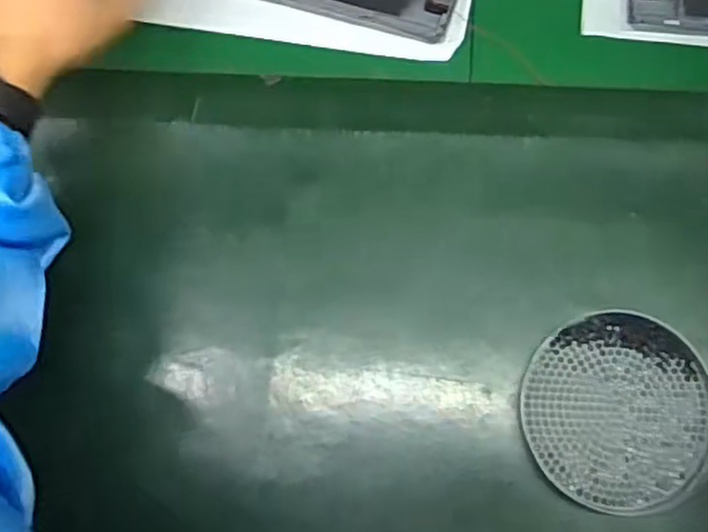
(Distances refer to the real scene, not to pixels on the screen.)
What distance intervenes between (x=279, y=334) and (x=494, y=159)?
181 millimetres

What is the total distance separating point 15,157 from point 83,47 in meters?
0.093

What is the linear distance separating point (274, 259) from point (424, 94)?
15.2 centimetres

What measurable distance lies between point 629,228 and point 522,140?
0.304ft

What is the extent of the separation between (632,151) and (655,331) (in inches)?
4.87

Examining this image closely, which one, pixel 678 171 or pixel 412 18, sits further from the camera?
pixel 412 18

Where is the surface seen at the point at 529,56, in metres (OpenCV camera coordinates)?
(0.125, -0.149, 0.470)

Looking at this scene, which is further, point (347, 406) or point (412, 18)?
point (412, 18)

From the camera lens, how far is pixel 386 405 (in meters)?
0.423

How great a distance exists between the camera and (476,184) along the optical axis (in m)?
0.451

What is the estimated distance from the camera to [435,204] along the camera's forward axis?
45.4 centimetres

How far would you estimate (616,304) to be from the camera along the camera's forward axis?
41.8 cm

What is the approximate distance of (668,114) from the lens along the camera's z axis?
0.441 m

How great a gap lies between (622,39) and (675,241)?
156 millimetres

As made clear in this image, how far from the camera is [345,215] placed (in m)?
0.461

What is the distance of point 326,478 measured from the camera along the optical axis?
0.419 meters

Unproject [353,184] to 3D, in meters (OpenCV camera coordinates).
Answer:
(0.001, -0.055, 0.463)

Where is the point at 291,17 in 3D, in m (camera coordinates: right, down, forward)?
(-0.043, -0.178, 0.494)

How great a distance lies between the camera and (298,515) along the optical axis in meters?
0.415

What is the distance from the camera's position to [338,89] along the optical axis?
18.77 inches

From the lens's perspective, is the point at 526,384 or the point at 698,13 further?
the point at 698,13

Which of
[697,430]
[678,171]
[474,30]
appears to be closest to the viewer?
[697,430]

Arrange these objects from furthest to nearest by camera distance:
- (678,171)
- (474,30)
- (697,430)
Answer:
(474,30)
(678,171)
(697,430)
